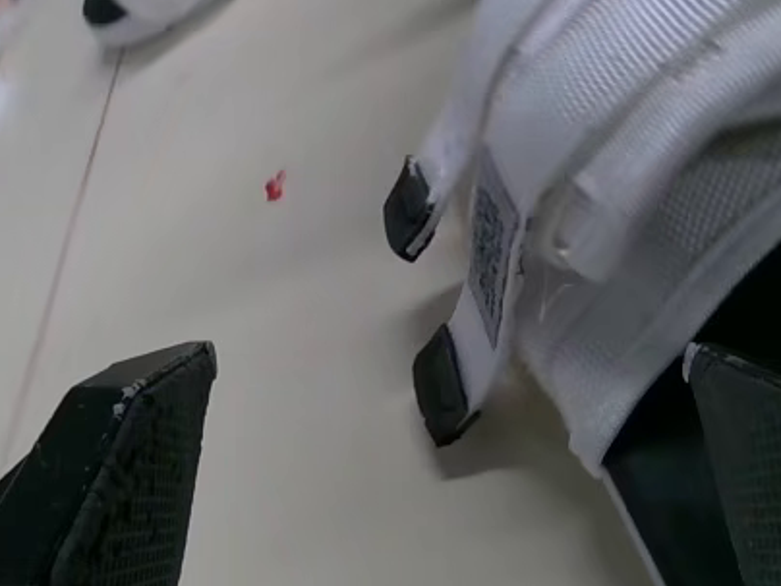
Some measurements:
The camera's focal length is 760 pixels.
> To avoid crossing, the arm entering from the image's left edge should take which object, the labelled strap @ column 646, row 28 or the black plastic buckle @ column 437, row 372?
The black plastic buckle.
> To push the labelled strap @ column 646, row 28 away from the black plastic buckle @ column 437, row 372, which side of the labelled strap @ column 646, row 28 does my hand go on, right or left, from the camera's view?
Left.
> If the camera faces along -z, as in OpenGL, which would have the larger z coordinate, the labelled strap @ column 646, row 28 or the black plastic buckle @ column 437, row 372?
The labelled strap.
